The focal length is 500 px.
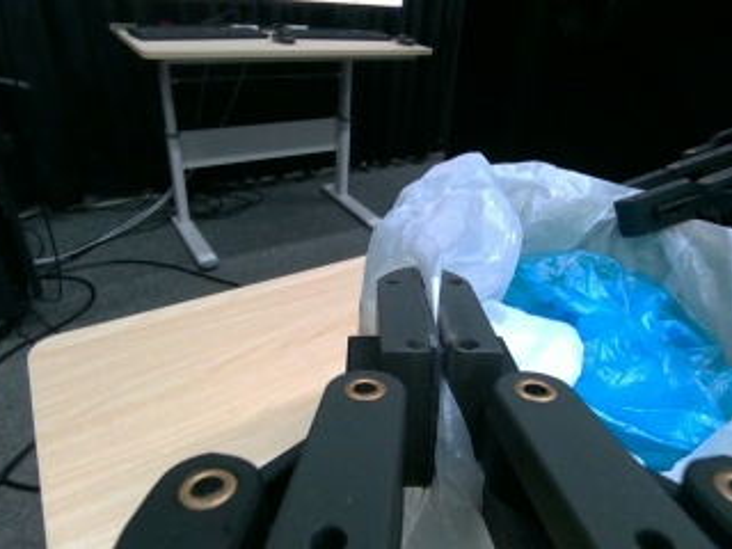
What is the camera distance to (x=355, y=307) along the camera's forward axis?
548mm

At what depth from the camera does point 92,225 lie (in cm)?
212.3

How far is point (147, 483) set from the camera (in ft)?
1.15

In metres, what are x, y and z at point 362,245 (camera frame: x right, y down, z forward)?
(-0.013, -0.121, 2.108)

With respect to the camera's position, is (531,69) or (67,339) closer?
(67,339)

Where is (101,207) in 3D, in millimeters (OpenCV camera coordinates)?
(-1202, -307, 2275)

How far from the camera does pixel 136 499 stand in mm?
340

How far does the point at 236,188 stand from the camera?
252.2 centimetres

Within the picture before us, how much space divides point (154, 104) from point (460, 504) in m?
2.40

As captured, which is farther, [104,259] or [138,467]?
[104,259]

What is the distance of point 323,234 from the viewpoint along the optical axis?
217.4cm

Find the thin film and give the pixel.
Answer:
[463,216]

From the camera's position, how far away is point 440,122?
2894 millimetres

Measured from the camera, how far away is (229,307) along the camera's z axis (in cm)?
53.1

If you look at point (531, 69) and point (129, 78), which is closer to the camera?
point (531, 69)

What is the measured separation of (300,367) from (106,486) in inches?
7.00

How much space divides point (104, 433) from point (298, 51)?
1.56m

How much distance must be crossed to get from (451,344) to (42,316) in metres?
1.83
